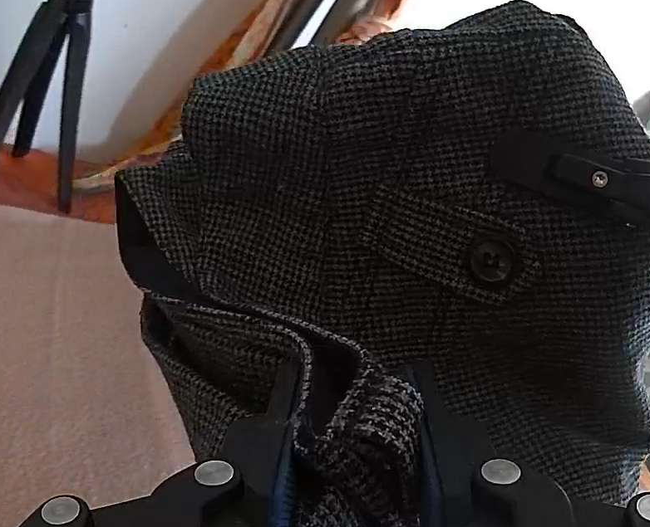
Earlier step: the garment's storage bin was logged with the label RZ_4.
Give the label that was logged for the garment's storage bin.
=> RZ_4
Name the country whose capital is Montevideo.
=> Uruguay
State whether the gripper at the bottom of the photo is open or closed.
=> The gripper is closed on a bunched piece of fabric.
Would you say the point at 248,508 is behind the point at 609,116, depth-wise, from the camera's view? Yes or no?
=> no
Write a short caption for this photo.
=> Gripper holding a houndstooth garment
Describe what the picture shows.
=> A black gripper pinches a dark grey houndstooth garment with a buttoned tab, above a pinkish surface with black tripod-like legs in the background.
